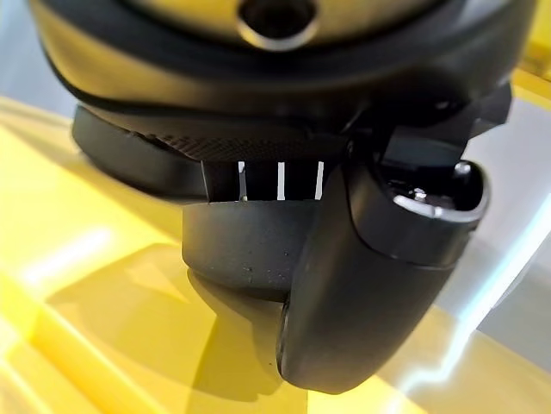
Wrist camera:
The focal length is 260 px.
From the camera's point of view, which is nearer: the point at column 458, row 222 or the point at column 332, row 315? Tell me briefly.
Answer:
That's the point at column 458, row 222.
Find the distance between the point at column 458, row 222 and the point at column 169, row 142. Tell me briefly.
Answer:
~79 mm
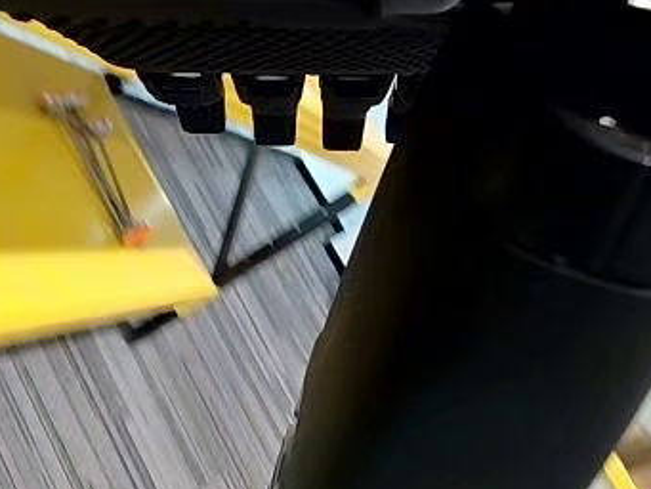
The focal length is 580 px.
From the camera's point of view, which is nearer: the point at column 4, row 6 or the point at column 352, row 365? Tell me briefly.
Answer:
That's the point at column 4, row 6.
Find the distance between the point at column 207, row 472 and the point at column 4, row 6. Tell me briefly.
Answer:
~1059 mm
